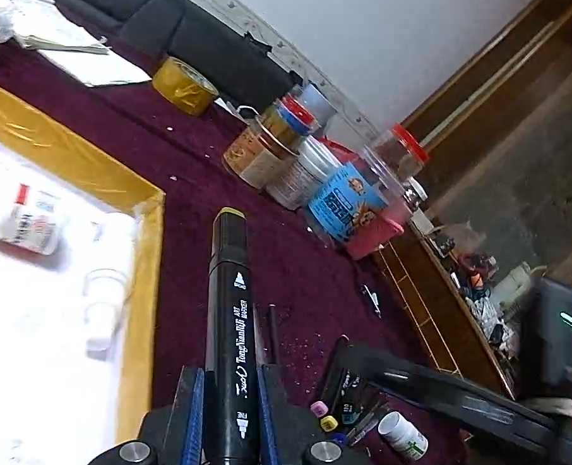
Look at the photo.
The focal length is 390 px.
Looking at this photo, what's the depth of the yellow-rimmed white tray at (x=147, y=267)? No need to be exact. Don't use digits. Twenty-two centimetres.
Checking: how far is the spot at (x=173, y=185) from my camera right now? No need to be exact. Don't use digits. Thirty-nine centimetres.
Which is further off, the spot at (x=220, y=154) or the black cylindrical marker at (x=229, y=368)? The spot at (x=220, y=154).
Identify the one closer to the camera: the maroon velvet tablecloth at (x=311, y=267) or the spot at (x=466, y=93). The maroon velvet tablecloth at (x=311, y=267).
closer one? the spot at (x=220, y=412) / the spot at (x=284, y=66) The spot at (x=220, y=412).
